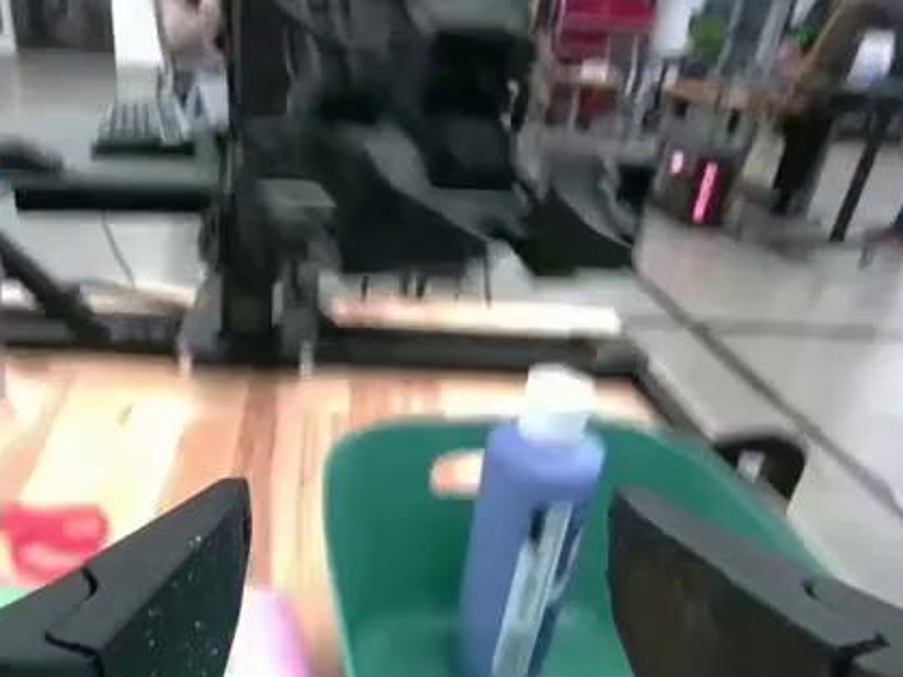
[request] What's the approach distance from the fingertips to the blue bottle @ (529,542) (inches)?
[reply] 6.3 in
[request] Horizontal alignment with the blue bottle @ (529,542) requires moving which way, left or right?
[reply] right
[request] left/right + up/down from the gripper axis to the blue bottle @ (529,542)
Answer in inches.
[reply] 2.5 in to the right / 4.3 in down
